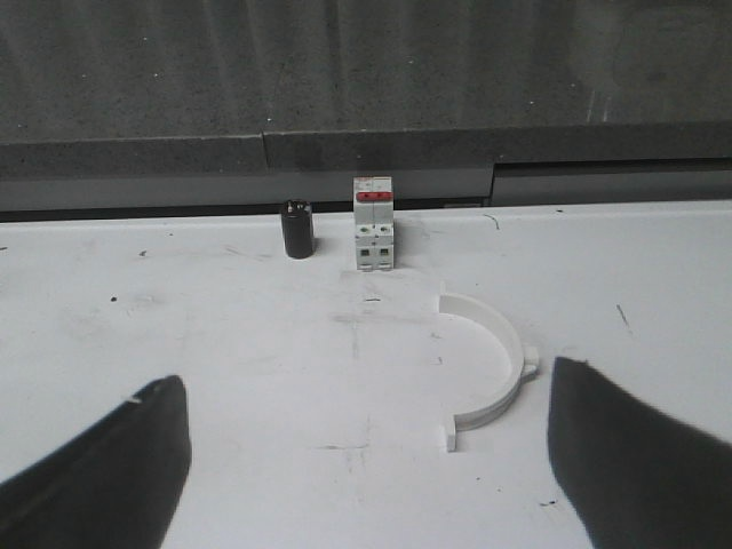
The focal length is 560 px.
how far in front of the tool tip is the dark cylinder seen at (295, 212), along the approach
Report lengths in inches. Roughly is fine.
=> 16 in
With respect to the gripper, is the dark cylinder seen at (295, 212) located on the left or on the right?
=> left
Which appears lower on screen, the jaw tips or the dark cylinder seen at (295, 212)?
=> the jaw tips
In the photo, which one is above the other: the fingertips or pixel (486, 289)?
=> pixel (486, 289)
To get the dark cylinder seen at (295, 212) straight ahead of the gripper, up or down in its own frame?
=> down
